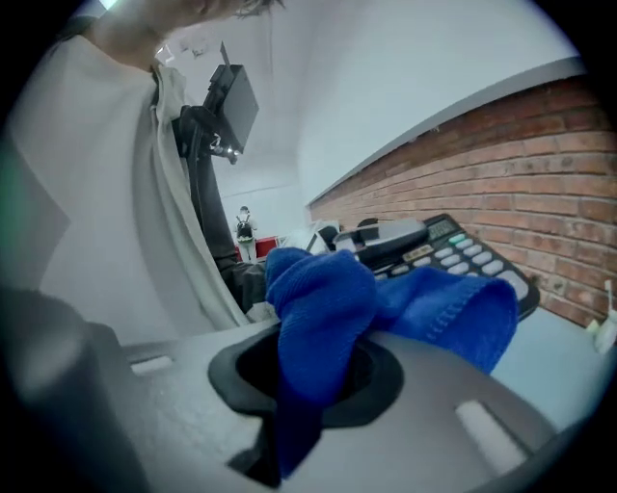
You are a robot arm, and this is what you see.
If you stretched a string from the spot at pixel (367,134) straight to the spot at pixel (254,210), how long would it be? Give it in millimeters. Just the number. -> 3497
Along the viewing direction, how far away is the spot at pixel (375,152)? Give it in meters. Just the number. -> 0.752
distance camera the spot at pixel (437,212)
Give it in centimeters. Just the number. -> 58.2
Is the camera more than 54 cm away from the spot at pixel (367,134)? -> Yes.
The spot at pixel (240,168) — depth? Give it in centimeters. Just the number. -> 338.2
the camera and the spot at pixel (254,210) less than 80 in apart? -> No.
